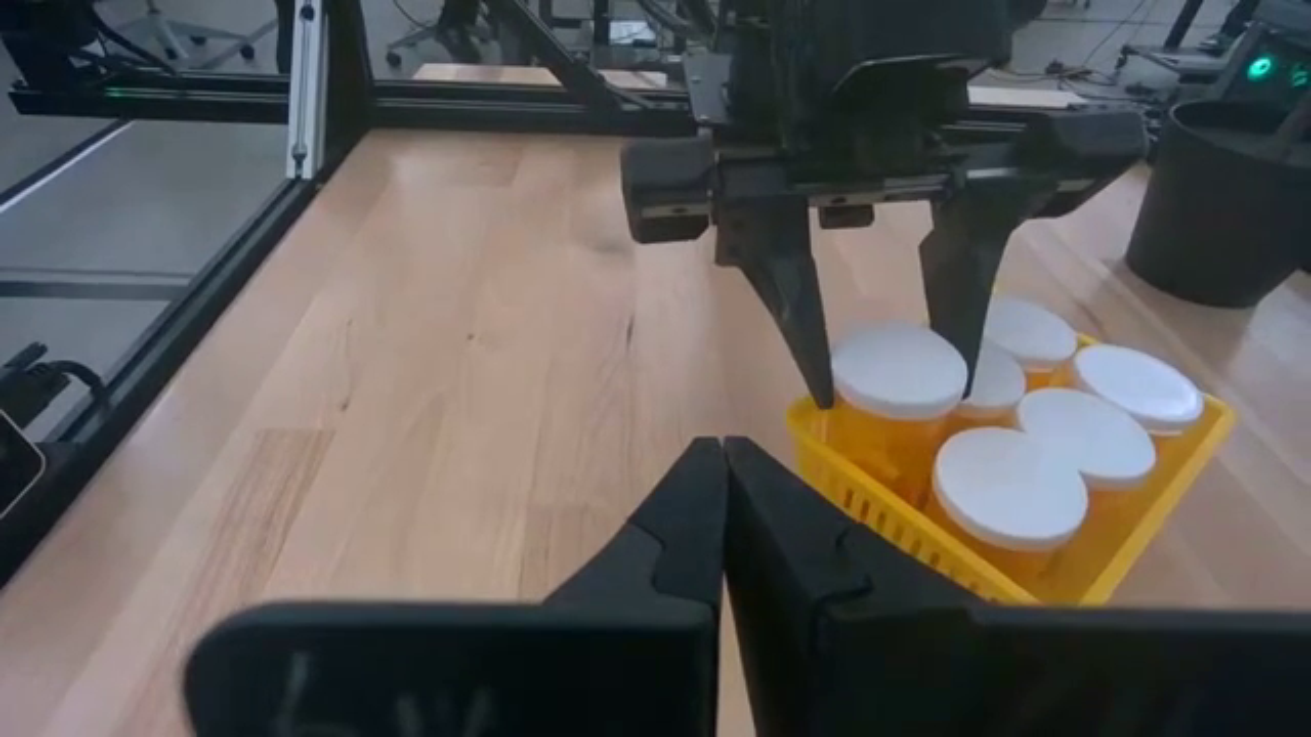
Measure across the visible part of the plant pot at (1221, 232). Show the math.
True span ≈ 14.0 cm
Edges: (1202, 304), (1262, 106)
Apparent span = sqrt((1262 - 1202)^2 + (304 - 106)^2) = 207 px
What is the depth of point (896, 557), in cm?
6.7
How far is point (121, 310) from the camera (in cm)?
167.7
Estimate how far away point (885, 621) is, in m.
0.05
